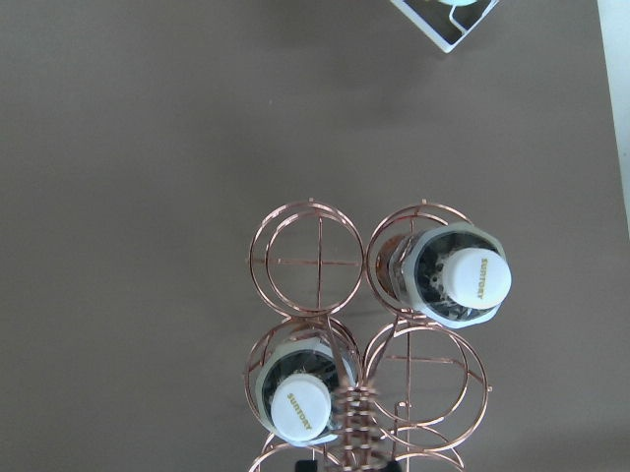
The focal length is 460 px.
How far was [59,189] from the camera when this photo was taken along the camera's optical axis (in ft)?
1.592

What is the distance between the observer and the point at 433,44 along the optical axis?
50.1 cm

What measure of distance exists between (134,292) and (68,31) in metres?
0.287

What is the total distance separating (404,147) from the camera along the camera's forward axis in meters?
0.500

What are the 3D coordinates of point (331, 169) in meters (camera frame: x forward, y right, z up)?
(0.498, 0.017, 0.075)

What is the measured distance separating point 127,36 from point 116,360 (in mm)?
346

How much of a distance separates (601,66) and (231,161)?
1.393ft

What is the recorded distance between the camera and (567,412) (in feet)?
1.663

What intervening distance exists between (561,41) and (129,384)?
1.978ft

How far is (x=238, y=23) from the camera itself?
49.3 centimetres

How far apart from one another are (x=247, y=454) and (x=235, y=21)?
0.468 meters

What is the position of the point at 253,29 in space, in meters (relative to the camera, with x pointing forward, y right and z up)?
(0.493, -0.067, 0.225)

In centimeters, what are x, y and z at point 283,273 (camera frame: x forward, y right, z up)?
(49.6, -3.5, -3.8)

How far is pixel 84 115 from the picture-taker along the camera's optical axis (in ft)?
1.596

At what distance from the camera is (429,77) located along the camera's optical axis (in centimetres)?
50.1

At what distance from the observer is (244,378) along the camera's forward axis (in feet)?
1.604

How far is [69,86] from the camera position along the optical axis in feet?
1.593

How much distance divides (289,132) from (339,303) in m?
0.193
